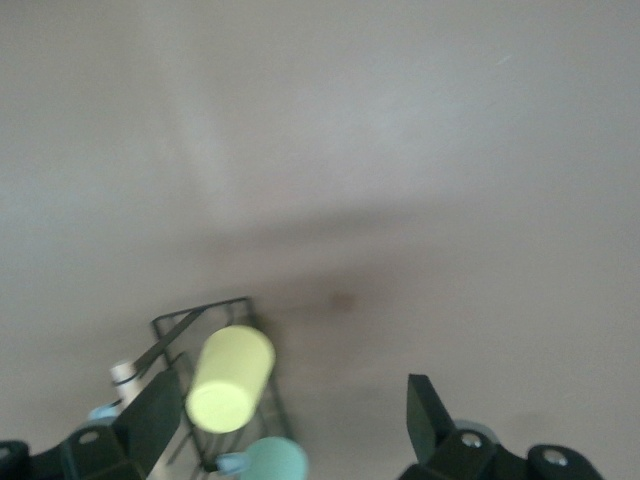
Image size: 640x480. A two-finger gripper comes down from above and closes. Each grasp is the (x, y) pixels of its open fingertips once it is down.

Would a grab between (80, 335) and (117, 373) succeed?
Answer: No

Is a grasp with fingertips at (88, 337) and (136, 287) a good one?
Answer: No

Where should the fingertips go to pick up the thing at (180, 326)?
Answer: [[122, 345], [159, 382]]

